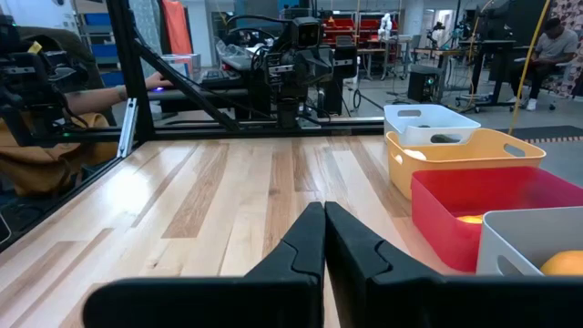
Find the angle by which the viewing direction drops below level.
Around 22 deg.
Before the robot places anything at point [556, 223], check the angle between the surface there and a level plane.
Around 84 deg.
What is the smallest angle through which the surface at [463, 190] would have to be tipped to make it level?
Around 86 deg.
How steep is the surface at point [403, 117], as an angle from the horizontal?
Around 66 deg.
